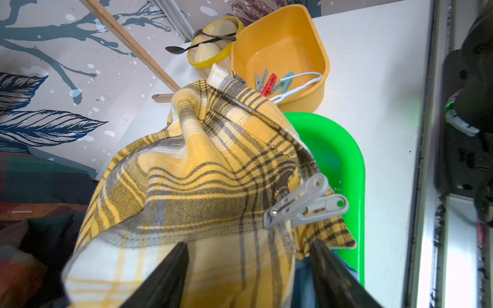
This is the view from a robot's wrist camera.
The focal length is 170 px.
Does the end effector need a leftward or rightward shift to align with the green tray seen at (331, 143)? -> right
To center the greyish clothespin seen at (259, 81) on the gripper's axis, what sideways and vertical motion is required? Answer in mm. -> right by 30mm, up by 43mm
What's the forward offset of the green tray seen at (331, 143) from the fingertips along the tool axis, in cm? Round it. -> 10cm
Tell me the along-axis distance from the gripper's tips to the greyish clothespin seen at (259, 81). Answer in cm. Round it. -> 34cm
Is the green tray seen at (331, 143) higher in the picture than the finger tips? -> yes
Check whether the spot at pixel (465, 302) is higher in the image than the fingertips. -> no
